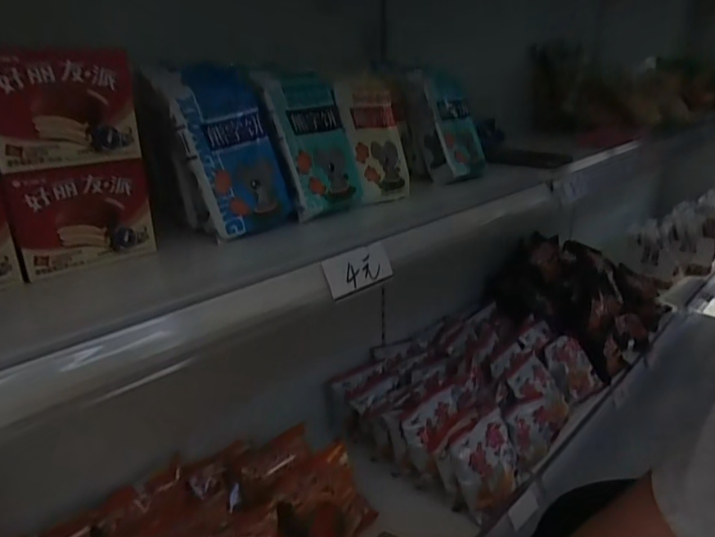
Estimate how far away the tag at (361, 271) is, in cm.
45.9
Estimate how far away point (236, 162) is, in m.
0.475
